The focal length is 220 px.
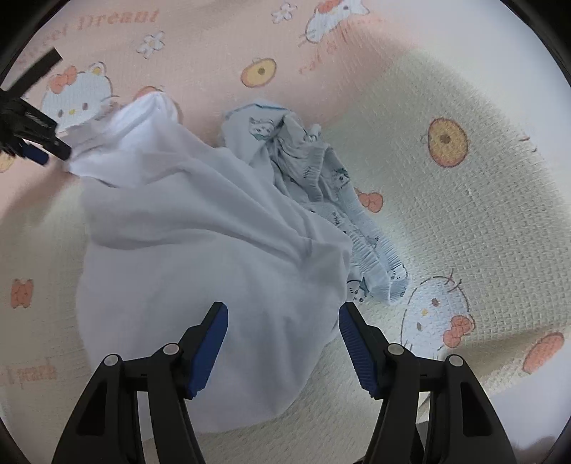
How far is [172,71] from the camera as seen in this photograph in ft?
0.92

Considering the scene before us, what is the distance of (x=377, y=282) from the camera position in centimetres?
24.1

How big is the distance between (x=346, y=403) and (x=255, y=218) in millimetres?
214

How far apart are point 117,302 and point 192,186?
4.40 inches

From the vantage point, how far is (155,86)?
27.5 centimetres

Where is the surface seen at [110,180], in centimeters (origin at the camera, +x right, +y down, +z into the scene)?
(-19.4, -6.8, 18.6)

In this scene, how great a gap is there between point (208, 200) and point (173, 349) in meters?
0.12

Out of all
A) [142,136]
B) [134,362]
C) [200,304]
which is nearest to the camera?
[134,362]

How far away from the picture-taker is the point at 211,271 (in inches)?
5.82

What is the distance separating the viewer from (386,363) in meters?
0.07

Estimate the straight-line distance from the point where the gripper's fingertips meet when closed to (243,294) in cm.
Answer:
3.2

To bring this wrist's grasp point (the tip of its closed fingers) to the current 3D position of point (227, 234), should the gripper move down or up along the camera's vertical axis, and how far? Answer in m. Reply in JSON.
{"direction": "up", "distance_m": 0.042}

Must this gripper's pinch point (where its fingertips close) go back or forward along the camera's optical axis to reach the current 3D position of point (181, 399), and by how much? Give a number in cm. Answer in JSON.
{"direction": "back", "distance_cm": 7.8}

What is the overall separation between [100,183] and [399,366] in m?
0.30

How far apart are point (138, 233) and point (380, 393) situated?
189 mm

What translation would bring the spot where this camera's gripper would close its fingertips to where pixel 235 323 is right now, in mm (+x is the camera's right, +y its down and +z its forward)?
(-31, 19, 8)

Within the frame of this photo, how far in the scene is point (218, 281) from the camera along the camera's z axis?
0.479ft

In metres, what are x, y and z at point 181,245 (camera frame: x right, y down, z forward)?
(-0.076, 0.003, 0.155)

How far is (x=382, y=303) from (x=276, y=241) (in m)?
0.18

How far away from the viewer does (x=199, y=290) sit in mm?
140

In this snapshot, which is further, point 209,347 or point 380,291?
point 380,291

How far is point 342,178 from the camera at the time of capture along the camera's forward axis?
26.8 cm

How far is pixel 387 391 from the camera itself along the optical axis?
0.06 m

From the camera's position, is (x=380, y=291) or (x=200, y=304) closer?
(x=200, y=304)

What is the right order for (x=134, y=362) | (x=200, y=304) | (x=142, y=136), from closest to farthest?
(x=134, y=362) → (x=200, y=304) → (x=142, y=136)

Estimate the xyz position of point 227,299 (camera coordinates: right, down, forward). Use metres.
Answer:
(-0.037, 0.040, 0.142)
